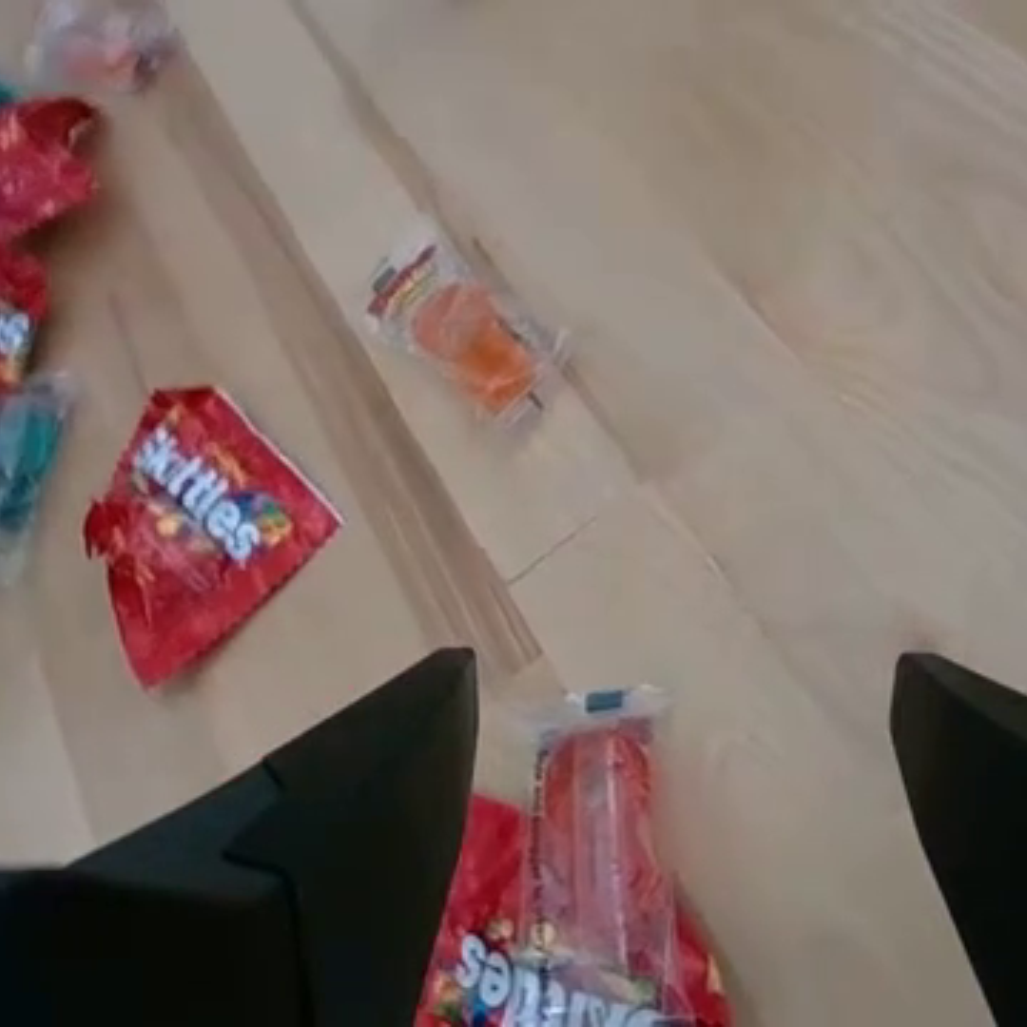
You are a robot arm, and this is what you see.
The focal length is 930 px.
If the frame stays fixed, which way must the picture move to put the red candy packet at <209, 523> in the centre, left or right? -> Right.
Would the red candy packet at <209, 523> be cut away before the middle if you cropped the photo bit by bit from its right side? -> No.
